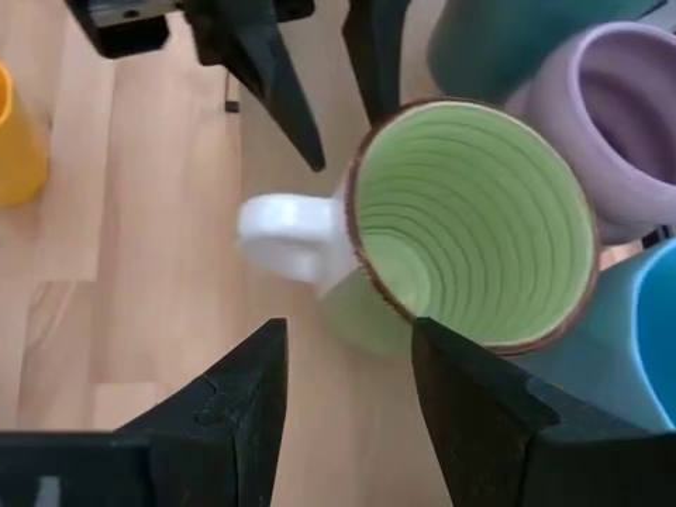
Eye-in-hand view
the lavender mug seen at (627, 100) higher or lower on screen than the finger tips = higher
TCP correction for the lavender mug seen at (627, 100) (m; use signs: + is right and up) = [0.129, 0.050]
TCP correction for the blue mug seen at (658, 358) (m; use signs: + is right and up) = [0.157, -0.068]
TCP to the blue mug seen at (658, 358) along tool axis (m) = 0.094
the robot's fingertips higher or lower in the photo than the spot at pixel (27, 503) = higher
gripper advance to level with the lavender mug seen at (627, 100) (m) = 0.118
